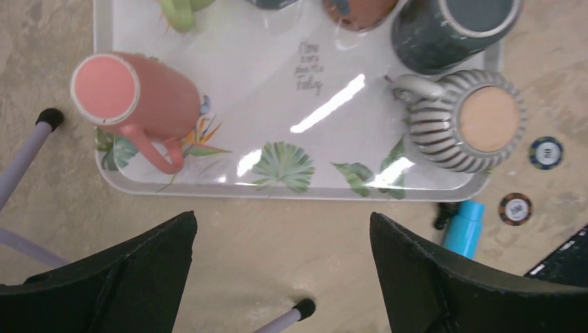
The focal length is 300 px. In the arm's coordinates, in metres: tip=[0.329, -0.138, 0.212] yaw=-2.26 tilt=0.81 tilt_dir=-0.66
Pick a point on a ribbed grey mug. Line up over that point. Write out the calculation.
Ribbed grey mug: pixel (466, 107)
Spot straight below the gripper: (294, 185)
Error right in the picture ~ 0.155 m
Error up in the picture ~ 0.077 m
Picture right, in the arm's axes = (cos(yaw), sin(yaw)) = (cos(-2.26), sin(-2.26)) = (-0.636, -0.772)
Picture up, in the arm's axes = (-sin(yaw), cos(yaw)) = (0.772, -0.636)
Move = error right * picture right + error up * picture up = 0.155 * (-0.636, -0.772) + 0.077 * (0.772, -0.636) = (-0.039, -0.169) m
Goal = tip + move = (0.329, -0.138) + (-0.039, -0.169) = (0.290, -0.307) m
Length of the move = sqrt((-0.039)**2 + (-0.169)**2) = 0.173 m
Already lined up (within 0.02 m)? 0.173 >= 0.02, so no
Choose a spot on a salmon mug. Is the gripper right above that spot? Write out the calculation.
Salmon mug: pixel (135, 97)
Spot straight below the gripper: (294, 185)
Error right in the picture ~ -0.123 m
Error up in the picture ~ 0.077 m
Picture right, in the arm's axes = (cos(yaw), sin(yaw)) = (cos(-2.26), sin(-2.26)) = (-0.636, -0.772)
Picture up, in the arm's axes = (-sin(yaw), cos(yaw)) = (0.772, -0.636)
Move = error right * picture right + error up * picture up = -0.123 * (-0.636, -0.772) + 0.077 * (0.772, -0.636) = (0.138, 0.046) m
Goal = tip + move = (0.329, -0.138) + (0.138, 0.046) = (0.467, -0.092) m
Length of the move = sqrt(0.138**2 + 0.046**2) = 0.145 m
Lined up (within 0.02 m)? 0.145 >= 0.02, so no
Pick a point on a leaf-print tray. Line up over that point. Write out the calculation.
Leaf-print tray: pixel (297, 135)
Spot straight below the gripper: (294, 185)
Error right in the picture ~ 0.003 m
Error up in the picture ~ 0.057 m
Picture right, in the arm's axes = (cos(yaw), sin(yaw)) = (cos(-2.26), sin(-2.26)) = (-0.636, -0.772)
Picture up, in the arm's axes = (-sin(yaw), cos(yaw)) = (0.772, -0.636)
Move = error right * picture right + error up * picture up = 0.003 * (-0.636, -0.772) + 0.057 * (0.772, -0.636) = (0.042, -0.039) m
Goal = tip + move = (0.329, -0.138) + (0.042, -0.039) = (0.371, -0.177) m
Length of the move = sqrt(0.042**2 + (-0.039)**2) = 0.057 m
Already lined up (within 0.02 m)? 0.057 >= 0.02, so no
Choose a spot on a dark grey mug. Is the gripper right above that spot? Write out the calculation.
Dark grey mug: pixel (444, 29)
Spot straight below the gripper: (294, 185)
Error right in the picture ~ 0.130 m
Error up in the picture ~ 0.142 m
Picture right, in the arm's axes = (cos(yaw), sin(yaw)) = (cos(-2.26), sin(-2.26)) = (-0.636, -0.772)
Picture up, in the arm's axes = (-sin(yaw), cos(yaw)) = (0.772, -0.636)
Move = error right * picture right + error up * picture up = 0.130 * (-0.636, -0.772) + 0.142 * (0.772, -0.636) = (0.027, -0.191) m
Goal = tip + move = (0.329, -0.138) + (0.027, -0.191) = (0.356, -0.329) m
Length of the move = sqrt(0.027**2 + (-0.191)**2) = 0.193 m
Lined up (within 0.02 m)? 0.193 >= 0.02, so no
